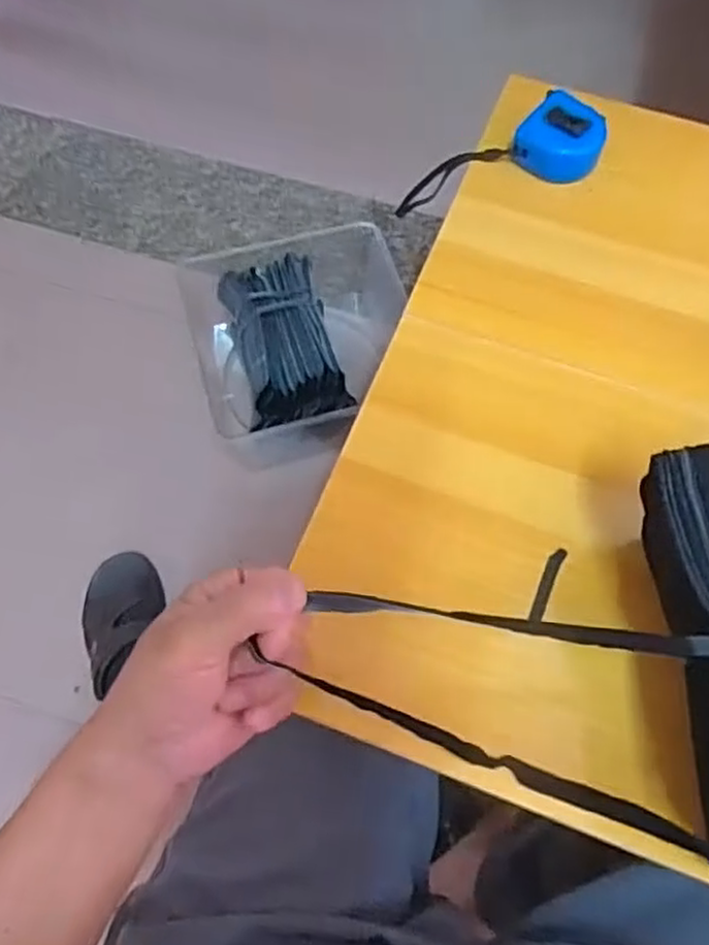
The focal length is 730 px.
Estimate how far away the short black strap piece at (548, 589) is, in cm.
46.6
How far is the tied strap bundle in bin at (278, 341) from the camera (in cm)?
100.4
